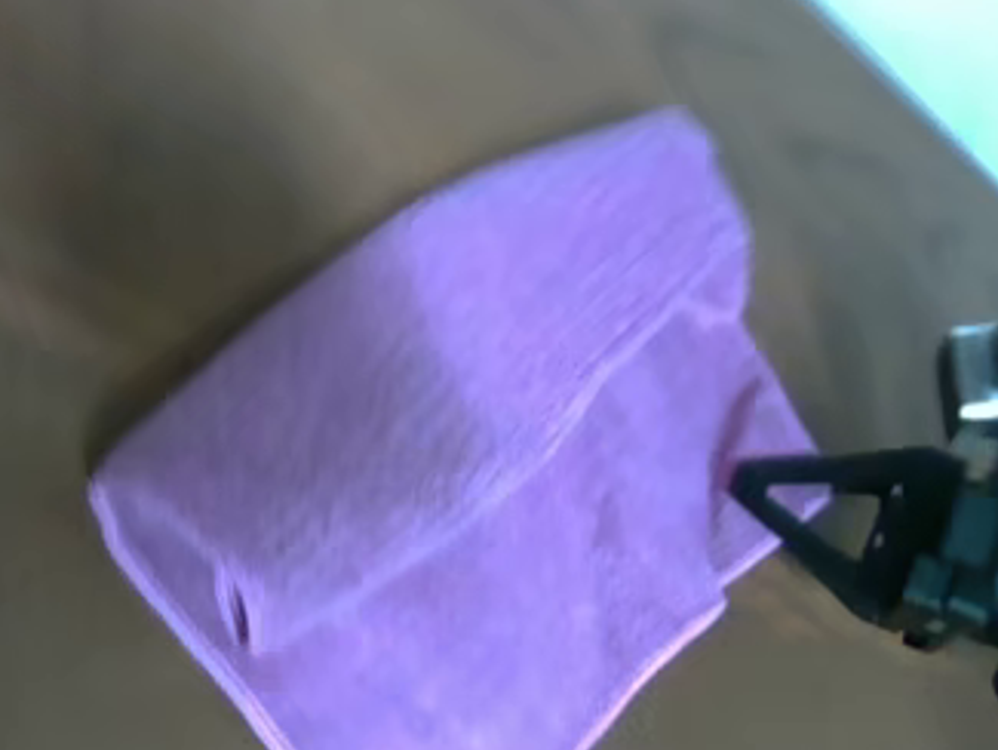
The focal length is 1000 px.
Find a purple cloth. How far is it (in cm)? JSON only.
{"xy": [425, 527], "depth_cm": 30.6}
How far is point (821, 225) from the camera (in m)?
0.512
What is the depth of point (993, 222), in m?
0.655
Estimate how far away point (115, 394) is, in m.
0.267
